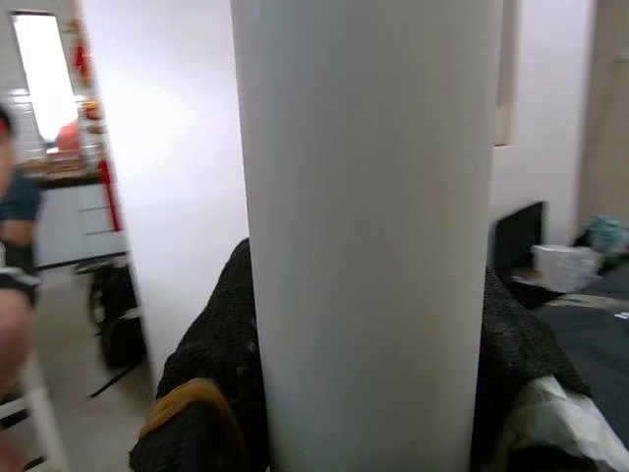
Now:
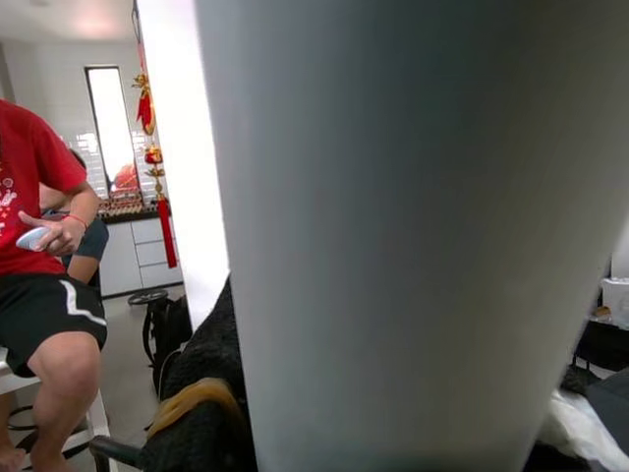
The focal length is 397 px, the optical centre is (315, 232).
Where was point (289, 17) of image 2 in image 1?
out of view
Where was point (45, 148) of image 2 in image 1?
out of view
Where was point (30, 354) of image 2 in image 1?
out of view
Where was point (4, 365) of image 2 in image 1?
out of view
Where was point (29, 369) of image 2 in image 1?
out of view
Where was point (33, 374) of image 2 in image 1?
out of view
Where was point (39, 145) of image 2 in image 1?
out of view
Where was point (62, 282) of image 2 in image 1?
out of view
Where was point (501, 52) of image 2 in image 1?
out of view
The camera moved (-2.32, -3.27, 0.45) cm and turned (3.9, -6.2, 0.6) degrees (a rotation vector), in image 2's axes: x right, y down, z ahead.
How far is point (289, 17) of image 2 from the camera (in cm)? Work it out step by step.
Same point in image 1: out of view, so can't triangulate
Depth ≈ 5.4 cm
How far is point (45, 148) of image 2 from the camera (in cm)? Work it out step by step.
Same point in image 1: out of view, so can't triangulate
Depth ≈ 97.3 cm
